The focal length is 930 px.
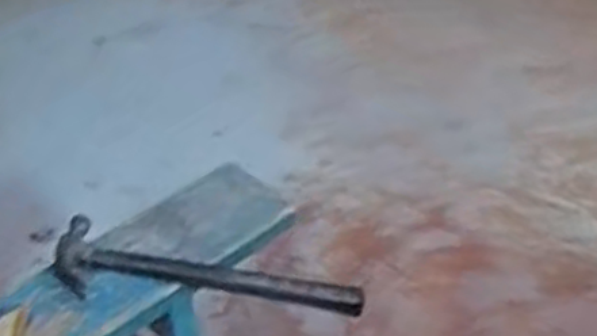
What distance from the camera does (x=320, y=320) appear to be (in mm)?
1847

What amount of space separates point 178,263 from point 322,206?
0.90 metres

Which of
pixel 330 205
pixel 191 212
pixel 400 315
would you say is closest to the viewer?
pixel 191 212

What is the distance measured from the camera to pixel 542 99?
100.23 inches

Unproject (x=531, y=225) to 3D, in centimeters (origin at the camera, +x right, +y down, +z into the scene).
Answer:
(51.1, 12.9, 214.9)

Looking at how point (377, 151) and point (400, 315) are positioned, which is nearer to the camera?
point (400, 315)

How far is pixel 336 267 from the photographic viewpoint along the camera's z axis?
2.00m

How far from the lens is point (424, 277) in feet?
6.57

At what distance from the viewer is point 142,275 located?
1213 mm

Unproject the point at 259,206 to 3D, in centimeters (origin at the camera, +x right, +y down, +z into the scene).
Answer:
(-5.9, 5.8, 138.0)

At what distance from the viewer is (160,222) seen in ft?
4.28

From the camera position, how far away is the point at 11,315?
1.14 m

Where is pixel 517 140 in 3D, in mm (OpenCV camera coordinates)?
(537, -67, 2401)

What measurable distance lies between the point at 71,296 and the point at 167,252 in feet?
0.51

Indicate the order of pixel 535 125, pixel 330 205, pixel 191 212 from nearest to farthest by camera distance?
pixel 191 212 < pixel 330 205 < pixel 535 125

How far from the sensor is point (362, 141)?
91.45 inches

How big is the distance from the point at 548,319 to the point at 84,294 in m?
1.11

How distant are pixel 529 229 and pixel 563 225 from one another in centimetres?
8.5

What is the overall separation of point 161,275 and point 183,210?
5.35 inches

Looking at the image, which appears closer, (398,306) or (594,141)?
(398,306)

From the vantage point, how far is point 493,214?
2159mm

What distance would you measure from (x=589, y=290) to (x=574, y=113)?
0.66 m

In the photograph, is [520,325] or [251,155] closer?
[520,325]
